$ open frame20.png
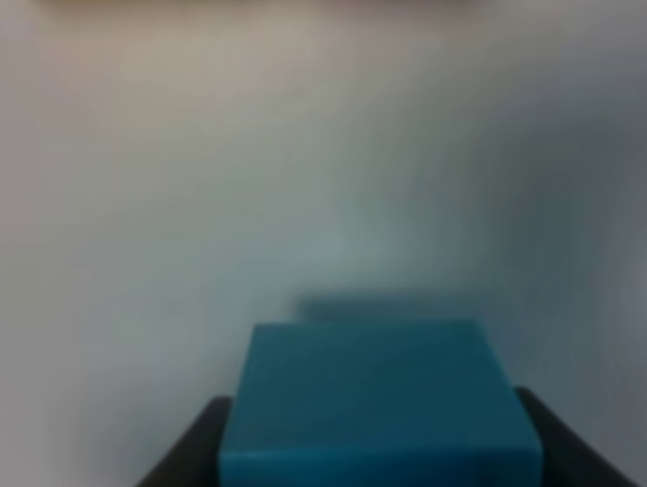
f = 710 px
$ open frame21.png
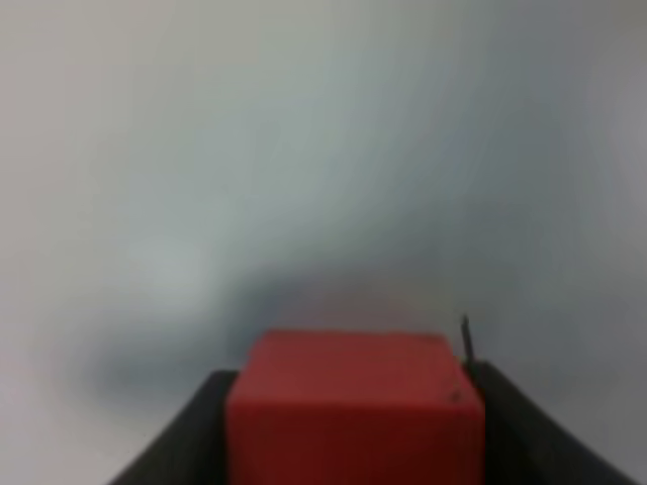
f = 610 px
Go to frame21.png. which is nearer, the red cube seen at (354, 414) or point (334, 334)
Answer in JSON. {"answer": "red cube seen at (354, 414)"}
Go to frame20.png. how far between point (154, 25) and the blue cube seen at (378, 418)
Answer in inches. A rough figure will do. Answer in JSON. {"answer_in": 3}
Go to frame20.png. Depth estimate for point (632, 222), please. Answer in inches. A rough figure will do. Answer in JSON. {"answer_in": 6}
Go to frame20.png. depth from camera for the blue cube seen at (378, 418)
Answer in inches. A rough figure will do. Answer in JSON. {"answer_in": 4}
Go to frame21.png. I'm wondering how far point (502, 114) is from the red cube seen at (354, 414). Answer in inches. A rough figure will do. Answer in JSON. {"answer_in": 3}
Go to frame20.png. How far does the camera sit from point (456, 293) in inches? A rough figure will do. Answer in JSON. {"answer_in": 6}
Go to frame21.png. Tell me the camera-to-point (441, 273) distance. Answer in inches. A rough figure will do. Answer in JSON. {"answer_in": 5}
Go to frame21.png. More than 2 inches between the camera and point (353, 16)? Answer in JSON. {"answer": true}
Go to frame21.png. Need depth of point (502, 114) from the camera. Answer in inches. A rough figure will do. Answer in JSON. {"answer_in": 5}
